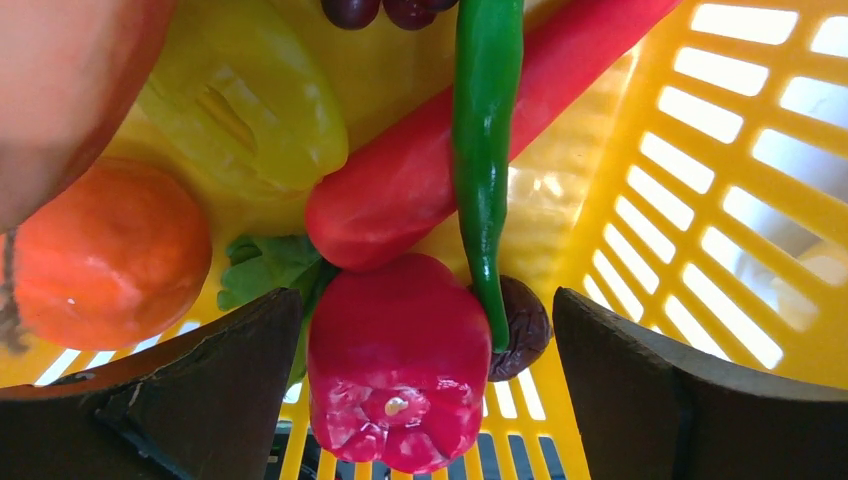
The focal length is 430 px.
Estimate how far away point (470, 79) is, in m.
0.128
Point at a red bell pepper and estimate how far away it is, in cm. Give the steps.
Pixel: (395, 370)
Opposite edges: (308, 348), (487, 374)
Size in pixels = sqrt((487 - 308)**2 + (374 - 348)**2) = 181 px
Physical size ~ 6.5 cm
Depth = focal length * physical size / size in pixels = 430 * 6.5 / 181 = 15.4 cm
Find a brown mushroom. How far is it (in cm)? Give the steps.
Pixel: (522, 326)
Opposite edges: (517, 374), (529, 288)
Size in pixels = sqrt((529 - 517)**2 + (374 - 288)**2) = 87 px
Physical size ~ 3.9 cm
Depth = focal length * physical size / size in pixels = 430 * 3.9 / 87 = 19.3 cm
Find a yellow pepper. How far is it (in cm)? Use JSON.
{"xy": [251, 100], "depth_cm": 13.2}
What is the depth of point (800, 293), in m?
0.111
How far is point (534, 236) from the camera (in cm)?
21.3
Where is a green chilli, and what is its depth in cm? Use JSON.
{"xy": [484, 149], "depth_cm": 13.7}
